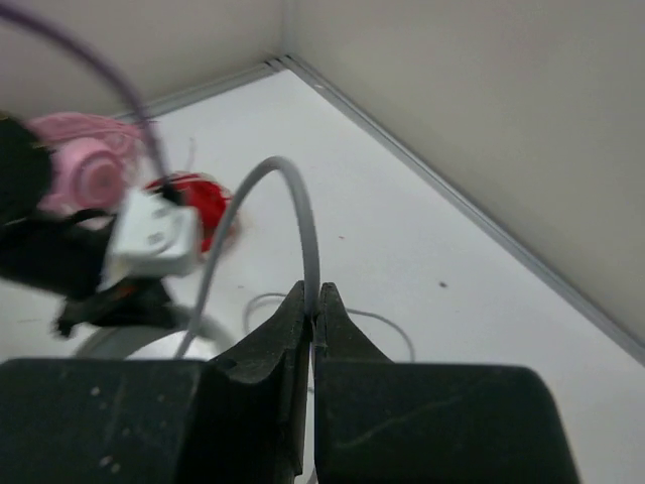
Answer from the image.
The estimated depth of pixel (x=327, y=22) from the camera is 80.5 cm.
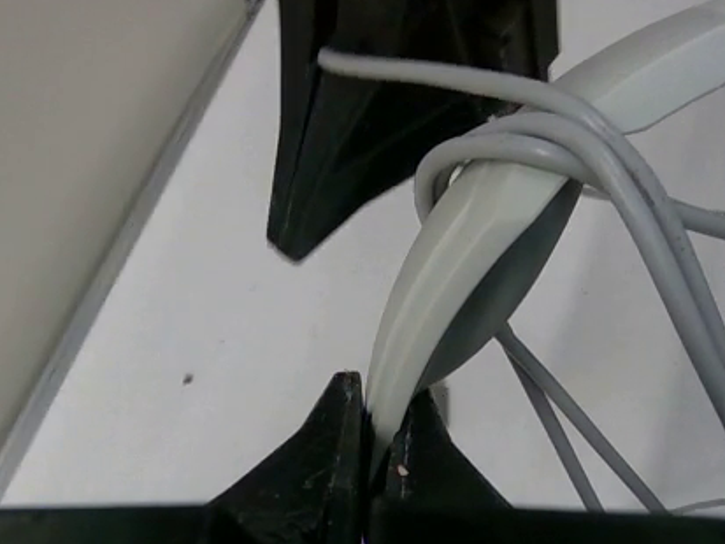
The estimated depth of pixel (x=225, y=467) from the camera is 58.9 cm.
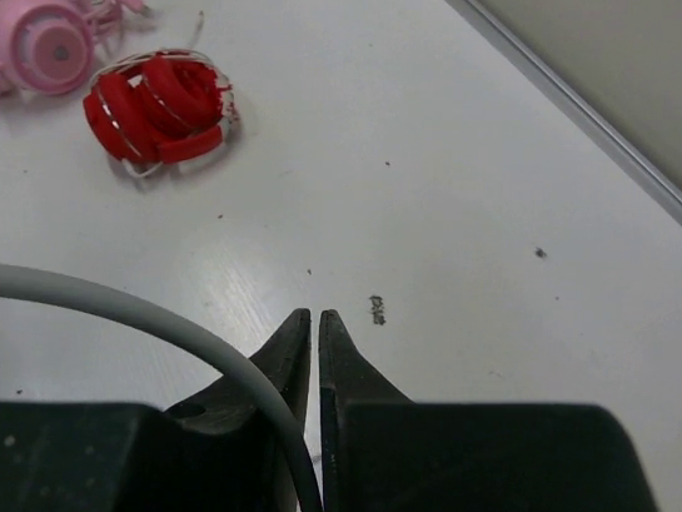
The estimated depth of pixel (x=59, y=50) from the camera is 50.7 cm.
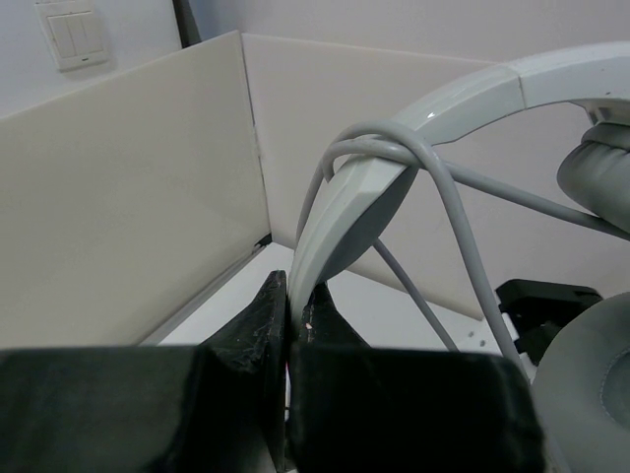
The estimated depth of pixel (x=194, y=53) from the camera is 73.1 cm.
